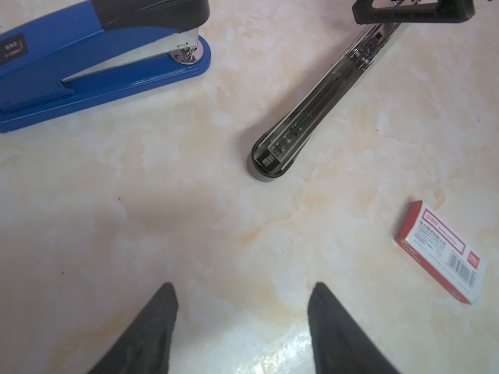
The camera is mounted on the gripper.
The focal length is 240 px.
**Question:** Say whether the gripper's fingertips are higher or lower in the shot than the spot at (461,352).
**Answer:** higher

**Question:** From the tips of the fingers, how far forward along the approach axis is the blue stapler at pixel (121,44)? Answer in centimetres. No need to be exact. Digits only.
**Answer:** 9

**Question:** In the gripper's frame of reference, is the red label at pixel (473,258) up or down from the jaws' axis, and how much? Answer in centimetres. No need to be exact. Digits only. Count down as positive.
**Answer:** 7

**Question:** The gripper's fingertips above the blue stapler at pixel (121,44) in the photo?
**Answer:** no

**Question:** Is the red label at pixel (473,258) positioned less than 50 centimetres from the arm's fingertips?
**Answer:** yes

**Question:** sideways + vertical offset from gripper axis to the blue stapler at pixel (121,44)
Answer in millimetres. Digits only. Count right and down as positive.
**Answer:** [-70, -81]

